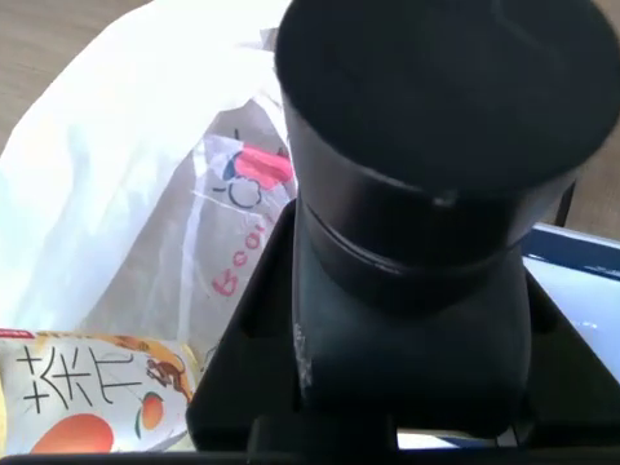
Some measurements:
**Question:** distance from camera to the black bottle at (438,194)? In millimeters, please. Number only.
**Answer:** 41

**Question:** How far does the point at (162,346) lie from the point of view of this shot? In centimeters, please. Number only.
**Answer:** 24.5

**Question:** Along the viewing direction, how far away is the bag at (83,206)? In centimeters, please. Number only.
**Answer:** 27.4

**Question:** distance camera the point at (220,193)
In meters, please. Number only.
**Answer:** 0.295

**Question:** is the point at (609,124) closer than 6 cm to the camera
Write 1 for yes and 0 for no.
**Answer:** 1

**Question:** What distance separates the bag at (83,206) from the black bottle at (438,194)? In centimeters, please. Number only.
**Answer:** 28.0

